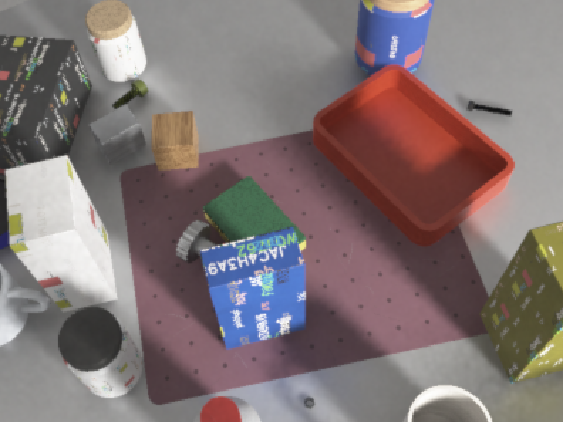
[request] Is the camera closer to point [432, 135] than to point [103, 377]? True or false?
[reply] False.
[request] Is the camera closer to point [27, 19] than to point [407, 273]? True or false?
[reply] False.
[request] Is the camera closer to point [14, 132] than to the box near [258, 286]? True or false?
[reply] False.
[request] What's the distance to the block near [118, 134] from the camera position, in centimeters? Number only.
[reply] 83.1
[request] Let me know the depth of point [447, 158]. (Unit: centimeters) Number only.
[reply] 85.5
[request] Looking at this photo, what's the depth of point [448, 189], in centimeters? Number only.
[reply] 83.5
